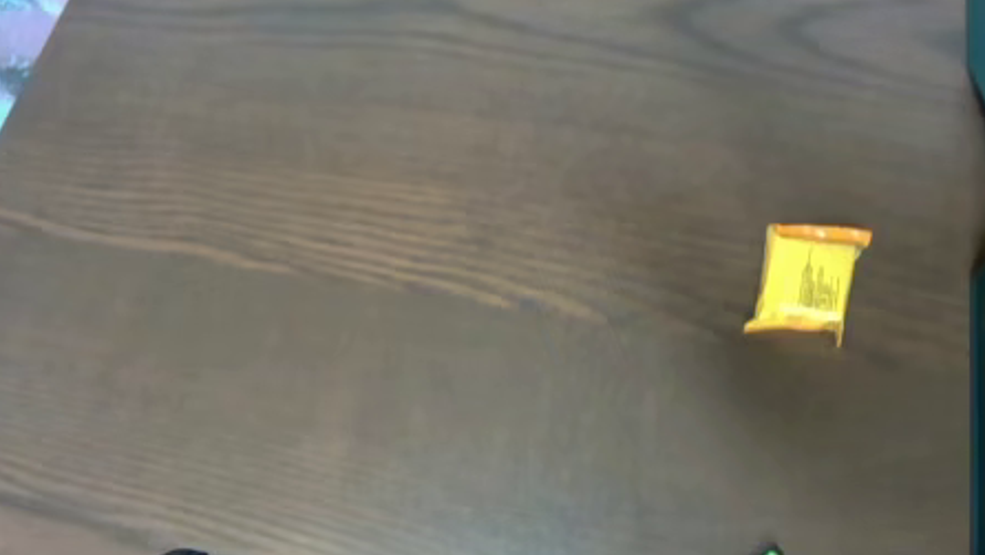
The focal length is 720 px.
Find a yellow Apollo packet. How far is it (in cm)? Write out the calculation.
Location: (813, 250)
Endpoints: (796, 329), (821, 225)
Apparent size = √((821 - 796)² + (329 - 225)²) = 107 px
Real size ≈ 6.8 cm
Distance from the camera = focal length · real size / apparent size = 720 · 6.8 / 107 = 45.8 cm
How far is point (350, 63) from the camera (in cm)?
55.8
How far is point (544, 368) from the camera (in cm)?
45.6
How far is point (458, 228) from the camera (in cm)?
49.7
